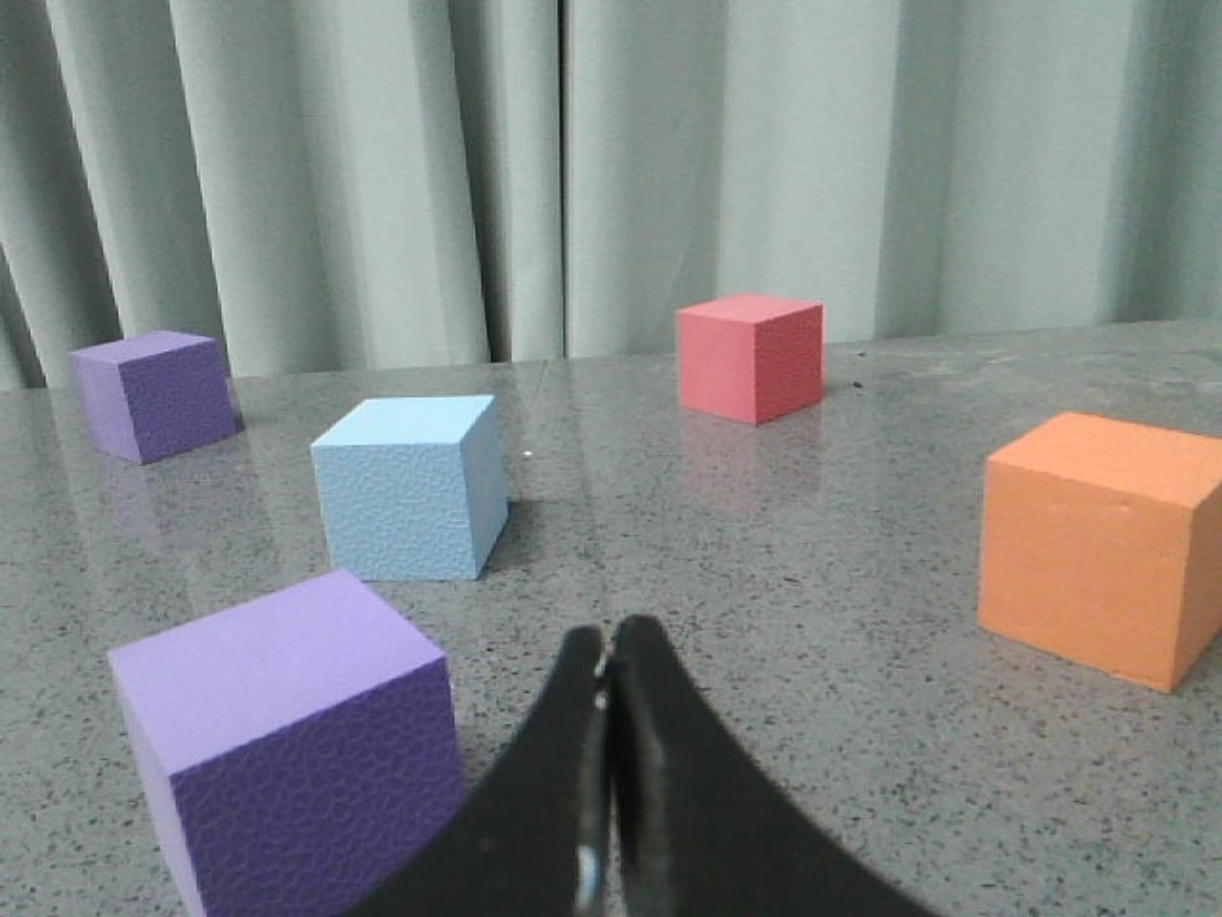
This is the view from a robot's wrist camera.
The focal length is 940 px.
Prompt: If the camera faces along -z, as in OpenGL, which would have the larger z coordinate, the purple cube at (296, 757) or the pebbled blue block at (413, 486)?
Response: the purple cube

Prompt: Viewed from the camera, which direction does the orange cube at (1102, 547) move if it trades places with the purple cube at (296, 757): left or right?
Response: left

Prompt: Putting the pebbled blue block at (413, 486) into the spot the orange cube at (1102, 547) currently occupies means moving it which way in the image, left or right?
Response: right

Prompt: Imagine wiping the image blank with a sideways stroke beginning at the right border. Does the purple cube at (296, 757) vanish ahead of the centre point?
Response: no

